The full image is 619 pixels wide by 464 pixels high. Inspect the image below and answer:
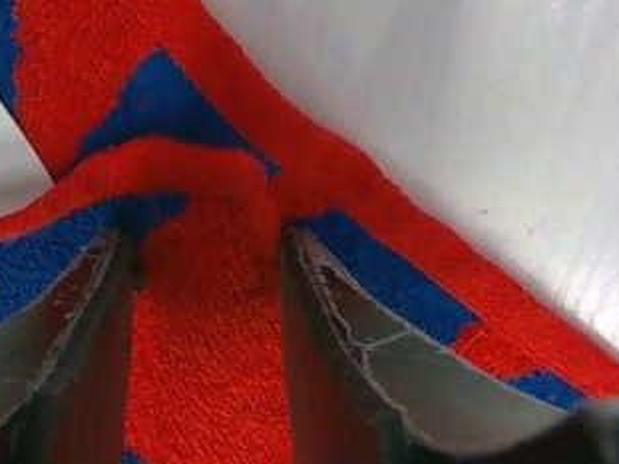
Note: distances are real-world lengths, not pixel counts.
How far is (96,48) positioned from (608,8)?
0.07 meters

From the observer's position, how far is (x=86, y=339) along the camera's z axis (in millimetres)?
94

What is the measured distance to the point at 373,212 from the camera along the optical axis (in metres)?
0.15

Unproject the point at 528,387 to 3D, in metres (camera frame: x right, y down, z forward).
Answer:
(0.040, 0.028, 0.169)

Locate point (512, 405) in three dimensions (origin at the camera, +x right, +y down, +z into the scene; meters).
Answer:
(0.017, 0.015, 0.078)

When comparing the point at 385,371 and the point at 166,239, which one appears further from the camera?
the point at 166,239

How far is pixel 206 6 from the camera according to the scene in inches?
4.91

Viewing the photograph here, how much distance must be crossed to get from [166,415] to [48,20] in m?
0.08

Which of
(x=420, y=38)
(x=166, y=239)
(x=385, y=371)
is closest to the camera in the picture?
(x=385, y=371)

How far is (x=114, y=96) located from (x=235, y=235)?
0.03 m

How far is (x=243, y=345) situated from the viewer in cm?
16.4

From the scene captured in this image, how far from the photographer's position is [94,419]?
9.3 centimetres

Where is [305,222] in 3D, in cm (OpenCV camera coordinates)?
(-0.1, -0.2, 14.7)

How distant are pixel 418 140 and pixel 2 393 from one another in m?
0.08

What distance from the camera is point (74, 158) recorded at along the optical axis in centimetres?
14.0

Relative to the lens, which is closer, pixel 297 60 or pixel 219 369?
pixel 297 60

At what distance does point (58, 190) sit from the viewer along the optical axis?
143mm

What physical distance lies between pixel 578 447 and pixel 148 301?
0.418 feet

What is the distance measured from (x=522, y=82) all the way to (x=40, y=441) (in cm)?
9.4

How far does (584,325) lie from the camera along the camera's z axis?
16.3 cm

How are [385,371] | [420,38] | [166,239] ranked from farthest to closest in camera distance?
[166,239] > [420,38] > [385,371]

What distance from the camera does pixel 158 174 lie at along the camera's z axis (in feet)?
0.46

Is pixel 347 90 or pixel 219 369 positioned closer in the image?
pixel 347 90
